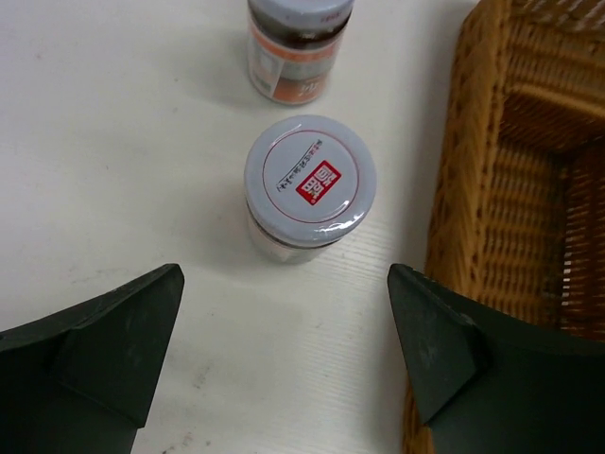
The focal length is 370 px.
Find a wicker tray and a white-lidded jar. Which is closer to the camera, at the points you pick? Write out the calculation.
Wicker tray: pixel (517, 232), depth: about 26.7 cm
White-lidded jar: pixel (309, 175), depth: about 17.0 cm
Comparison: 17.0 < 26.7
Answer: white-lidded jar
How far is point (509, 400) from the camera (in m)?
0.06
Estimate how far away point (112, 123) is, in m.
0.26
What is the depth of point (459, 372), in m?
0.08
